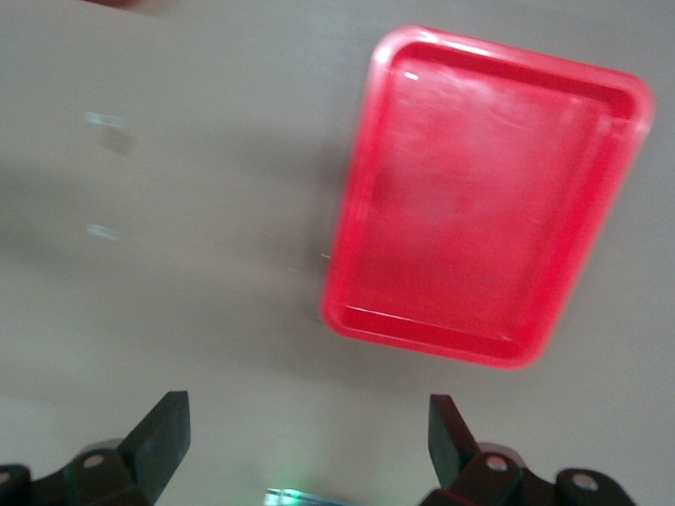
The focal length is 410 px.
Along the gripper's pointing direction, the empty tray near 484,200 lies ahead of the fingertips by 0.29 m.
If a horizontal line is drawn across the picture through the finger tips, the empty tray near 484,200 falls above it.
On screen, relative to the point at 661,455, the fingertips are higher.
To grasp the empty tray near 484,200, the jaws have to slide right.
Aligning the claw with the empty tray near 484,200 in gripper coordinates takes 0.17 m right and 0.09 m up.
